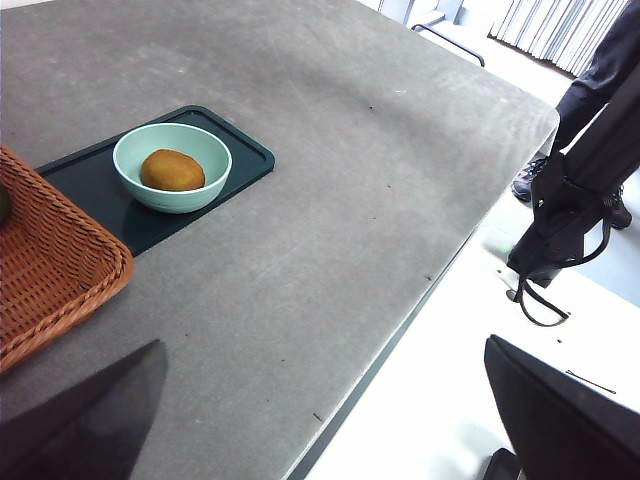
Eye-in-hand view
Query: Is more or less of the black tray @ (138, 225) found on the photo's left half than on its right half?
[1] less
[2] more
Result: 2
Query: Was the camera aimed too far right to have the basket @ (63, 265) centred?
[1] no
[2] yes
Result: 2
